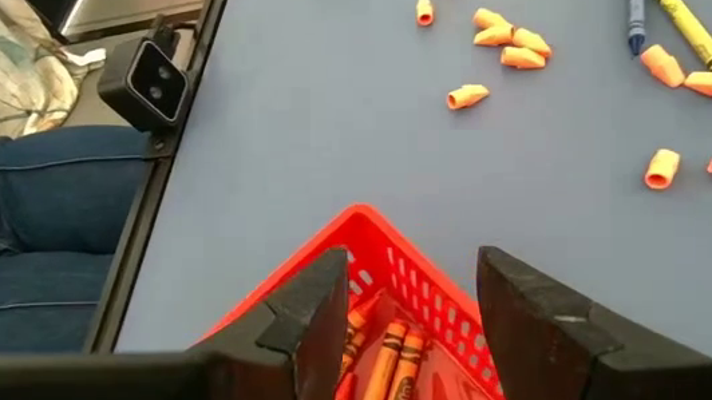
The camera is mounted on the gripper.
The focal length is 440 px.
### Out of point (531, 147) and point (90, 274), which is closer in?
point (531, 147)

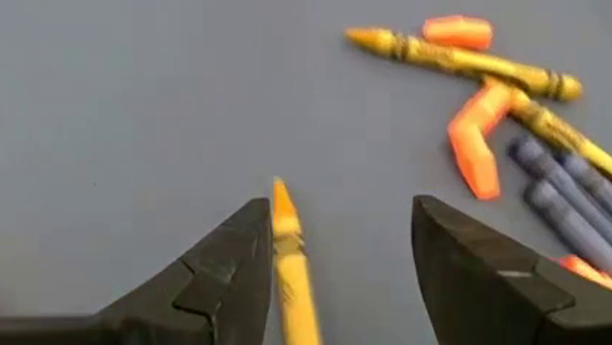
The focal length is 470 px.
### Out of point (563, 47) and point (316, 104), which is closer in?
point (316, 104)

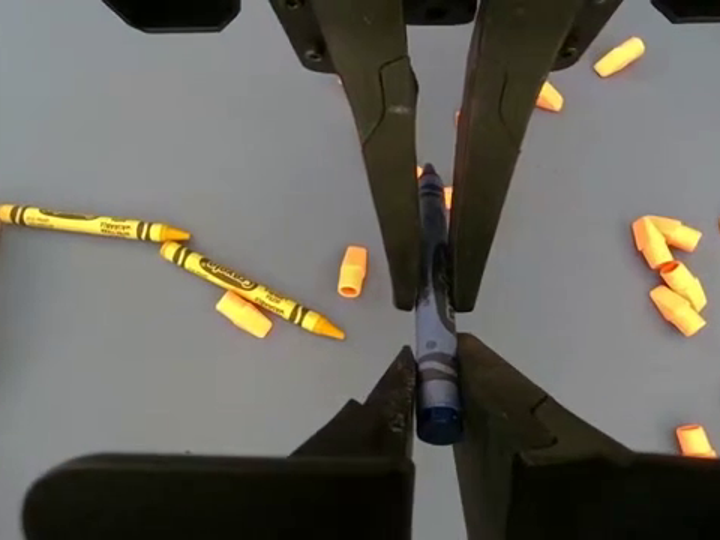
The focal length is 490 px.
### Out of point (650, 144) and point (471, 143), which is closer in?
point (471, 143)

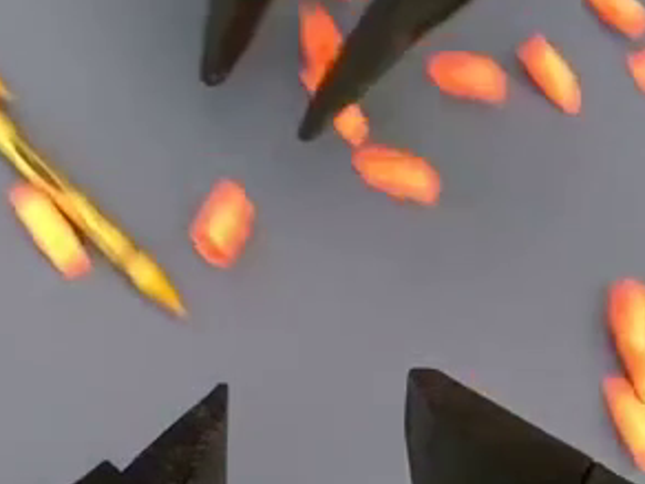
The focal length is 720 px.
### Out of point (49, 356) and point (529, 374), which is closer in?
point (49, 356)

